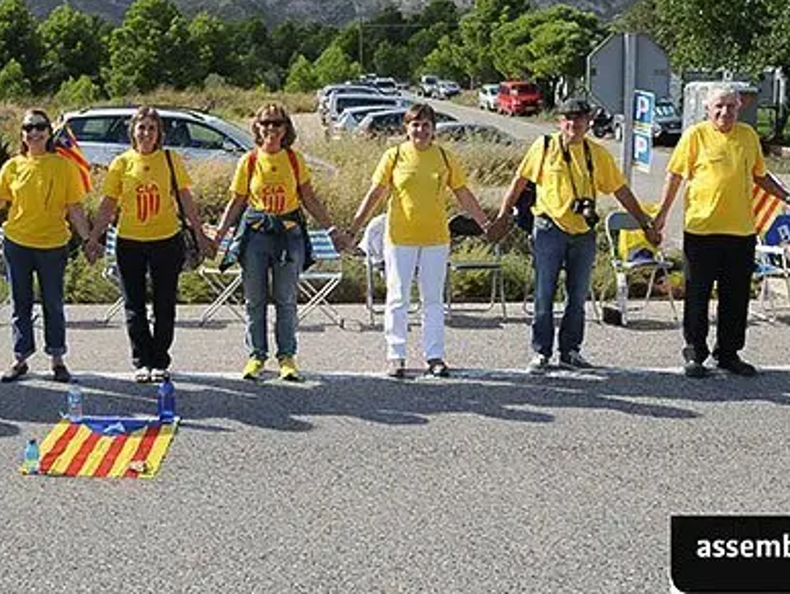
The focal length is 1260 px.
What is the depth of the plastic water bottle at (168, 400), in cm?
706.6
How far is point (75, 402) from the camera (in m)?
6.996
